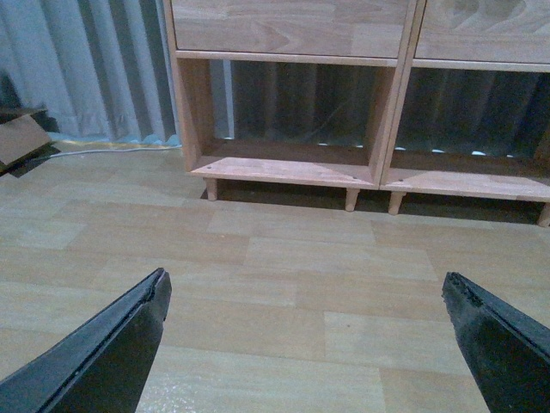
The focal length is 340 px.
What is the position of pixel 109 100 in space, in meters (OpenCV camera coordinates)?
(-0.658, -0.443, 1.358)

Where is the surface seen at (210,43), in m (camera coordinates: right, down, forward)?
(-0.163, -0.429, 0.872)

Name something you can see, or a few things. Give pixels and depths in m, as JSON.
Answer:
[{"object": "floor", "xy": [284, 250], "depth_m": 0.949}]

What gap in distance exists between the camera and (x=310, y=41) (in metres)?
0.84

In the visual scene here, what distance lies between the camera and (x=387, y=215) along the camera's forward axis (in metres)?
1.10

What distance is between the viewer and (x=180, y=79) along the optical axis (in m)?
0.95

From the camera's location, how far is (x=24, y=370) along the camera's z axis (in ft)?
0.21

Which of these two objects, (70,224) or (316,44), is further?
(70,224)

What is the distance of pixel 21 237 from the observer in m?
0.97

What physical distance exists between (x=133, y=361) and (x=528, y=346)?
88 mm

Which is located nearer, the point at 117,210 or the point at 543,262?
the point at 543,262

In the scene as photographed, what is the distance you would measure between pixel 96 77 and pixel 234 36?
71.4 cm

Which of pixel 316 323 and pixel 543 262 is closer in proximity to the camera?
pixel 316 323

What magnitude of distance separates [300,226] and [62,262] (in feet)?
2.15

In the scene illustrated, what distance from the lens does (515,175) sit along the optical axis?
110.8 centimetres

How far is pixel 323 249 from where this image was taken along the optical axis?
37.75 inches

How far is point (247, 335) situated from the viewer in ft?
2.36

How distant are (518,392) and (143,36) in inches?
54.38
